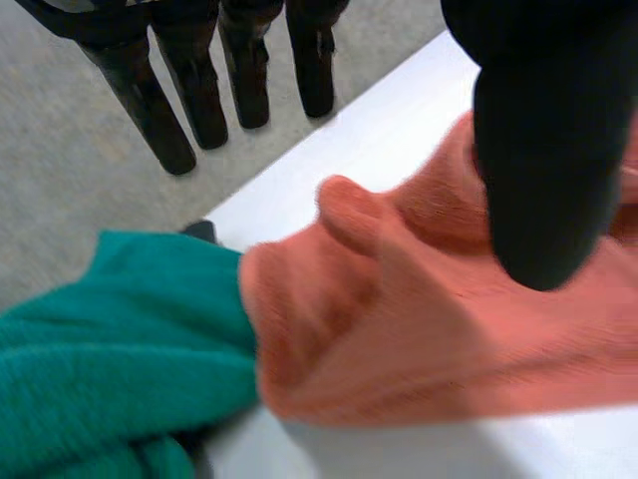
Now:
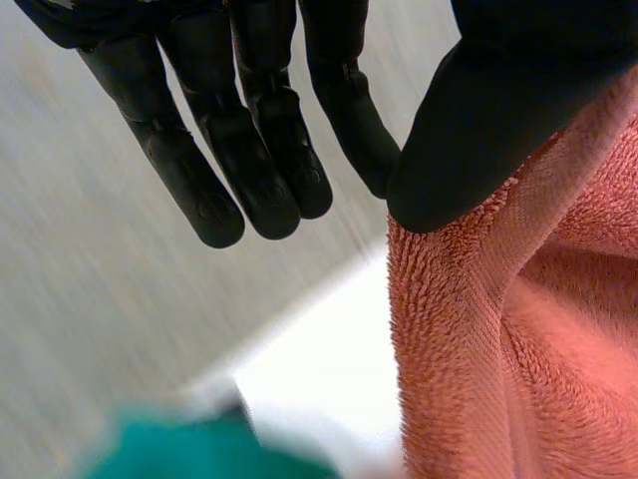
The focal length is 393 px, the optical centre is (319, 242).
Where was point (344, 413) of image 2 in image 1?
[290, 221]
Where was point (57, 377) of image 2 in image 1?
[42, 204]
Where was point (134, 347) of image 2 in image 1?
[108, 178]
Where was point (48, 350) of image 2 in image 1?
[28, 179]
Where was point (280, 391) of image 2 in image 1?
[244, 213]
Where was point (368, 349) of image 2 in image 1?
[320, 172]
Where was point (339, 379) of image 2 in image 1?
[292, 198]
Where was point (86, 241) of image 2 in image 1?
[37, 71]
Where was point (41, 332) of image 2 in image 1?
[17, 162]
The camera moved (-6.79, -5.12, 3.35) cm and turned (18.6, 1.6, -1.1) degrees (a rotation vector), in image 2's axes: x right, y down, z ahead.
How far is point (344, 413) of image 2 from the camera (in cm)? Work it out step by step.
Same point in image 1: (290, 221)
Lens distortion: small
Without the rotation = (290, 221) rotated by (-18.6, -1.6, 1.1) degrees = (277, 351)
Parallax in x = 277 - 344 = -67 px
Pixels from centre = 277 - 319 = -42 px
Depth = (focal length * move right - pixels from centre * move ahead) / parallax = (393 * (-6.79) - (-42) * 3.35) / (-67) = (-2668.47 - (-140.7)) / (-67) = -2527.77 / (-67) = 37.7 cm
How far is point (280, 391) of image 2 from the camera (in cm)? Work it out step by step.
Same point in image 1: (244, 213)
Lens distortion: small
Without the rotation = (244, 213) rotated by (-18.6, -1.6, 1.1) degrees = (229, 341)
Parallax in x = 229 - 280 = -51 px
Pixels from centre = 229 - 319 = -90 px
Depth = (focal length * move right - pixels from centre * move ahead) / parallax = (393 * (-6.79) - (-90) * 3.35) / (-51) = (-2668.47 - (-301.5)) / (-51) = -2366.97 / (-51) = 46.4 cm
